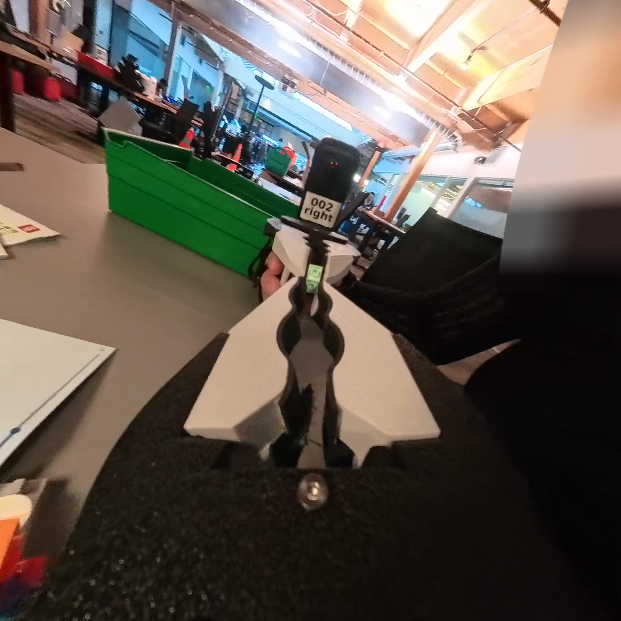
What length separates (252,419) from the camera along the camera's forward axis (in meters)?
0.07

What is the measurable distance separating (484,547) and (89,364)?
0.22 meters

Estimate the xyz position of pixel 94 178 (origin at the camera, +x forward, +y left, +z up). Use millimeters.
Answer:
(446, 370, 226)

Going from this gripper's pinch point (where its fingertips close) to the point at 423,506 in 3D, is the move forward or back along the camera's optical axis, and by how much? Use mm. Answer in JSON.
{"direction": "back", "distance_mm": 105}

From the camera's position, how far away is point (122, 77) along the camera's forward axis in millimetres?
3197

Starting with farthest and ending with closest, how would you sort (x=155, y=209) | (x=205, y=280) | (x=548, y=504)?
(x=155, y=209), (x=205, y=280), (x=548, y=504)

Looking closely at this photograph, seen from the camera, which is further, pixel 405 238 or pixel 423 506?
pixel 405 238

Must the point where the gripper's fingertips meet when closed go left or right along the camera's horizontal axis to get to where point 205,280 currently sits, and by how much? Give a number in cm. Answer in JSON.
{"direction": "left", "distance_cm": 13.5}

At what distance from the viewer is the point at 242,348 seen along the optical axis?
8.9 centimetres

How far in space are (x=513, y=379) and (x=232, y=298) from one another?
33.4 centimetres

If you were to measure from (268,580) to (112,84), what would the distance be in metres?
4.69

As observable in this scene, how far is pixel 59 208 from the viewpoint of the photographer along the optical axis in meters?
0.32

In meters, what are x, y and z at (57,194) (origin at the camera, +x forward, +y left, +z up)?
(0.348, 0.338, 0.155)

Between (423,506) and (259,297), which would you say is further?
(259,297)

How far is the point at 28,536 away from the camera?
0.11 m

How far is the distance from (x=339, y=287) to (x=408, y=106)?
5.97 m

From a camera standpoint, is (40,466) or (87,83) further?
(87,83)

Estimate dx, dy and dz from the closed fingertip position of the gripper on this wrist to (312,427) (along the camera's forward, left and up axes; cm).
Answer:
(6.7, -0.1, -11.4)

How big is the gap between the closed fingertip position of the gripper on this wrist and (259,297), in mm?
214

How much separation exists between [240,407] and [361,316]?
58 millimetres

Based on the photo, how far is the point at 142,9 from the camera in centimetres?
468.7

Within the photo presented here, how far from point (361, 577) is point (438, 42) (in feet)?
17.50

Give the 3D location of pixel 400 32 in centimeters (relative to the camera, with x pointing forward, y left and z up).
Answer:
(409.3, -141.5, 436.7)

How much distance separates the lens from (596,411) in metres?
0.21

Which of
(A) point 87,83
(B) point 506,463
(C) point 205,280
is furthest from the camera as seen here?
(A) point 87,83

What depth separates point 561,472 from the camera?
0.21 metres

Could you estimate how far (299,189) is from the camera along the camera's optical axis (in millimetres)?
3656
